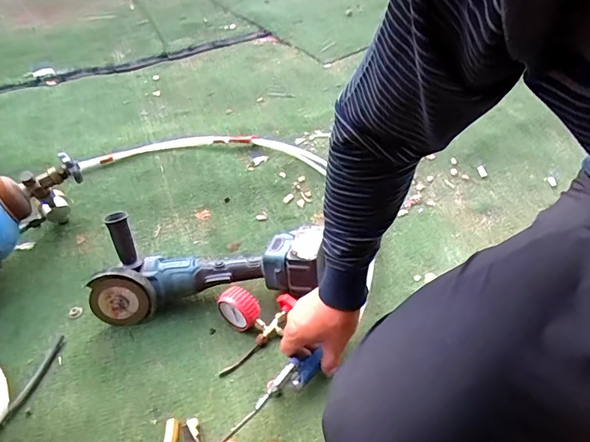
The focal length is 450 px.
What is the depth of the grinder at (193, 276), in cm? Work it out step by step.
Endpoints: (95, 274), (312, 289)
True span ~ 34.7 cm
Span in the image = sqrt((312 - 95)**2 + (289 - 274)**2) = 218 px
Depth = focal length * true span / span in the image = 450 * 34.7 / 218 = 71.6 cm
